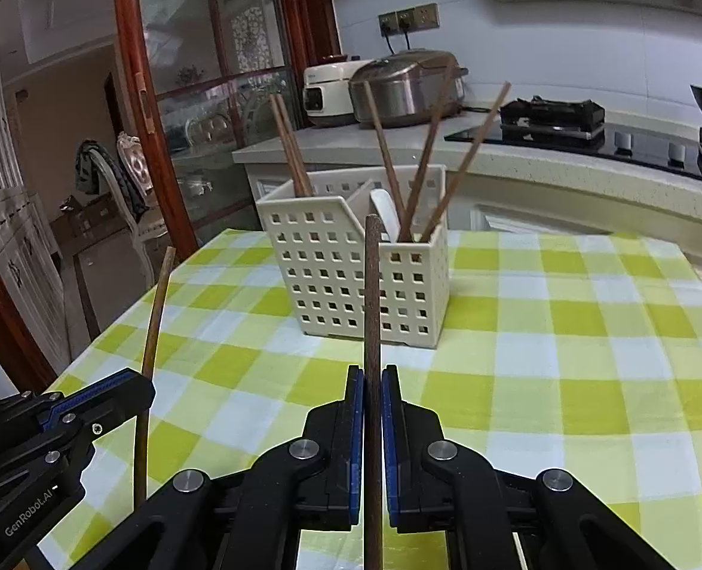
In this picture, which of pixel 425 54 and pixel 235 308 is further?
pixel 425 54

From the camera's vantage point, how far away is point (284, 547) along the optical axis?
53 millimetres

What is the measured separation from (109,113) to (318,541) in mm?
5803

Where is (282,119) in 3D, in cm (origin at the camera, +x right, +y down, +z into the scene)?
(-7.2, -17.0, 34.9)

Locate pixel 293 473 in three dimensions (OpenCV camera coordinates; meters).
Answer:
(-0.013, 0.040, 0.071)

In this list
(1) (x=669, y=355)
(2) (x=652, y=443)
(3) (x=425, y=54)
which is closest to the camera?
(2) (x=652, y=443)

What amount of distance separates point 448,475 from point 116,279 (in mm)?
3330

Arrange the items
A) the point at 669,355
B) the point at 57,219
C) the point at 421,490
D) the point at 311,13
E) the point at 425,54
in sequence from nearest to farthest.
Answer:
1. the point at 421,490
2. the point at 669,355
3. the point at 425,54
4. the point at 311,13
5. the point at 57,219

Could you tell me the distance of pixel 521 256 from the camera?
436 millimetres

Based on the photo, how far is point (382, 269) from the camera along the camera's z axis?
0.973 feet

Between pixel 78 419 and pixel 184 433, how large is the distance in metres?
0.191

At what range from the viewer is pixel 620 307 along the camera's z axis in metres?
0.314

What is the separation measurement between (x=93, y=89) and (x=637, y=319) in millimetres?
5810

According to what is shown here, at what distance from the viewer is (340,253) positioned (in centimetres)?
30.3

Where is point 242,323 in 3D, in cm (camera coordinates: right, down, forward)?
(-12.8, 4.5, 42.2)

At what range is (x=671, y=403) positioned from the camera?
0.204 metres

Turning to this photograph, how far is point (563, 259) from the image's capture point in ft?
1.351

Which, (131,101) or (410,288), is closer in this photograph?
(410,288)

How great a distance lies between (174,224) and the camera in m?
1.182

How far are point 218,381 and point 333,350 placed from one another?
0.391 ft

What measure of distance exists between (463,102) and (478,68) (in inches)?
5.24

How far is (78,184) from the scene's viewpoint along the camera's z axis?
1786 millimetres
